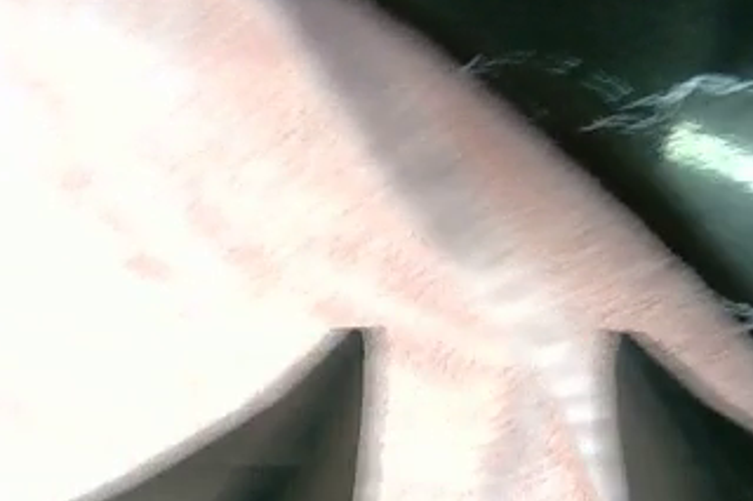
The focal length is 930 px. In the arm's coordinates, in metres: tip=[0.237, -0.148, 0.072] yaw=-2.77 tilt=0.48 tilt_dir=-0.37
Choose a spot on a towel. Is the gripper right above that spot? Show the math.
Towel: at (100, 158)
Where the gripper would land: (587, 190)
Gap right in the picture ≈ -0.130 m
Gap up in the picture ≈ -0.014 m (measured parallel to the ground, though from here the point appears above the landing spot)
Picture right, in the arm's axes = (cos(yaw), sin(yaw)) = (cos(-2.77), sin(-2.77)) = (-0.932, -0.363)
Picture up, in the arm's axes = (-sin(yaw), cos(yaw)) = (0.363, -0.932)
Move = gap right × picture right + gap up × picture up = -0.130 × (-0.932, -0.363) + (-0.014) × (0.363, -0.932) = (0.116, 0.060) m
Goal = tip + move = (0.237, -0.148) + (0.116, 0.060) = (0.353, -0.088) m
Distance to move = √(0.116² + 0.060²) = 0.131 m
Lined up (within 0.02 m)? 0.131 ≥ 0.02, so no
